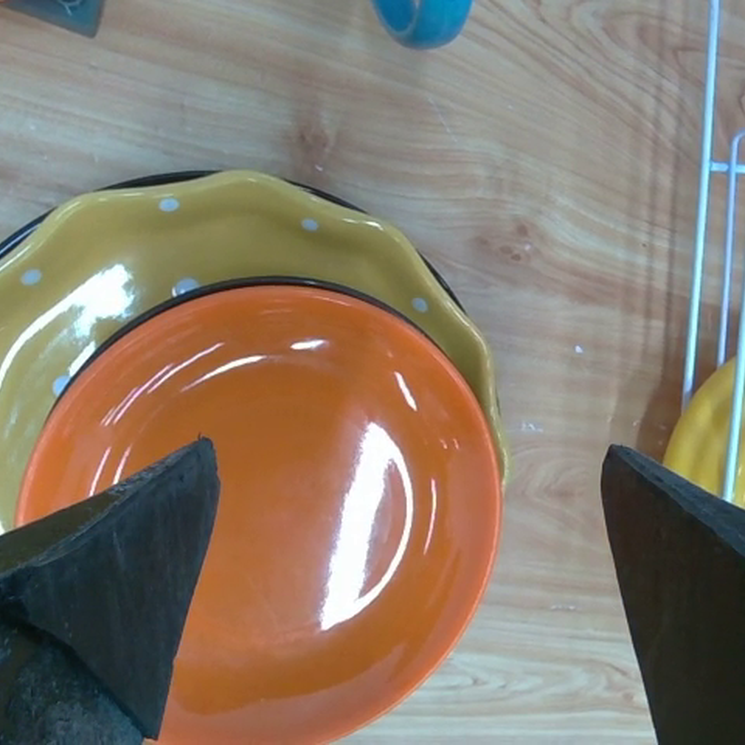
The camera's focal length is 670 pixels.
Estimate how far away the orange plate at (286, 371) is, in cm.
22.1
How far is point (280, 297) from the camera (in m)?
0.202
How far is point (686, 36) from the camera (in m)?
0.296
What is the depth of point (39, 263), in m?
0.196
